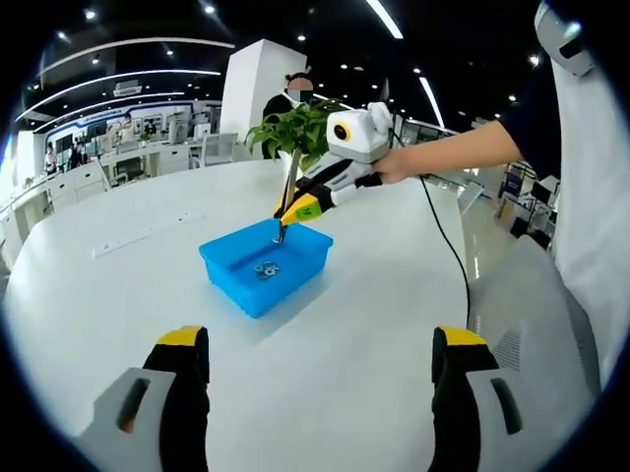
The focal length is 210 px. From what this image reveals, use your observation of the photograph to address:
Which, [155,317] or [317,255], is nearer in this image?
[155,317]

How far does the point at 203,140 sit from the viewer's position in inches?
77.37

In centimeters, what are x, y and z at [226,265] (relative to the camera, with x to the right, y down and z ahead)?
(-14.3, 4.5, 29.8)

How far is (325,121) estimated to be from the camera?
569 mm

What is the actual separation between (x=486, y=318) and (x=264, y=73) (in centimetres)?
363.5

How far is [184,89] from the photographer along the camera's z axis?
3.66m

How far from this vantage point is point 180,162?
6.632 feet

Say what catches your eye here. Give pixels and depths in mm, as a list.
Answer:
- container (237, 270): 297 mm
- potted plant (296, 129): 590 mm

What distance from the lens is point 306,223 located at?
484 mm

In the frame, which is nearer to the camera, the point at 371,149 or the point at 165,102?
the point at 371,149

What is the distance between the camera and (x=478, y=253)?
237.0 cm

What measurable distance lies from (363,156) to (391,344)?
23.5 cm

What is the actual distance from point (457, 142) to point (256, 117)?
3.25m

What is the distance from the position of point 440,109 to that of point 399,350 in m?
5.81

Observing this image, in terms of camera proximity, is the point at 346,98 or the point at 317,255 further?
the point at 346,98

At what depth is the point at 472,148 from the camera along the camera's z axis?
0.23m

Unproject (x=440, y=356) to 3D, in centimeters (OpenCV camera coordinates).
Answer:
(5.7, 5.6, 7.4)

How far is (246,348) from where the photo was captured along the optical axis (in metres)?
0.19
